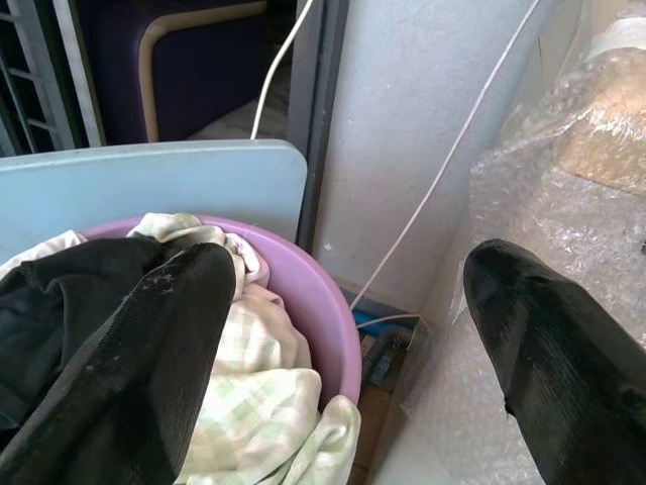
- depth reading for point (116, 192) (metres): 0.451
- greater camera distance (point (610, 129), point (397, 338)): point (397, 338)
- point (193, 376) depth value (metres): 0.077
